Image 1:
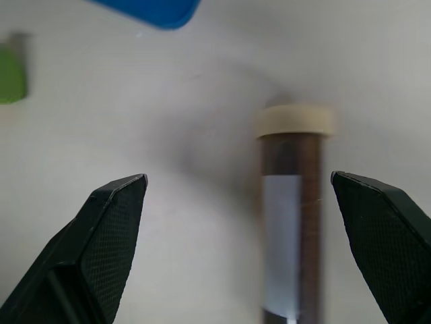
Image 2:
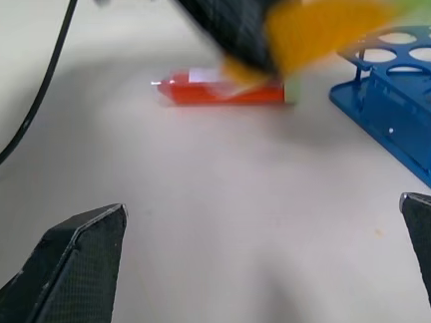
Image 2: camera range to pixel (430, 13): 139 mm
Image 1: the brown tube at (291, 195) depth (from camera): 114 mm
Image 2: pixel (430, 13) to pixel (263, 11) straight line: 67 mm
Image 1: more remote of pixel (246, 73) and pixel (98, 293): pixel (246, 73)
